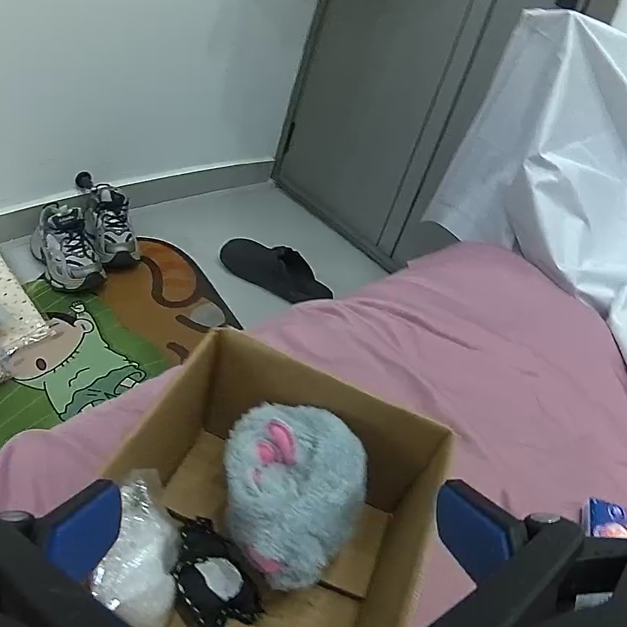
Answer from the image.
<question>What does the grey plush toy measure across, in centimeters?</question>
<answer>7.1</answer>
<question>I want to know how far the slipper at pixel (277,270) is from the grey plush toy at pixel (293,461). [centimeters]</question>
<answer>96.4</answer>
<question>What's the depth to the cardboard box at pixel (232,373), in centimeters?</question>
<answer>32.6</answer>
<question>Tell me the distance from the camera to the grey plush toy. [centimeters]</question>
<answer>28.6</answer>
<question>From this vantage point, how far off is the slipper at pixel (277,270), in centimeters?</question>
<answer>121.8</answer>
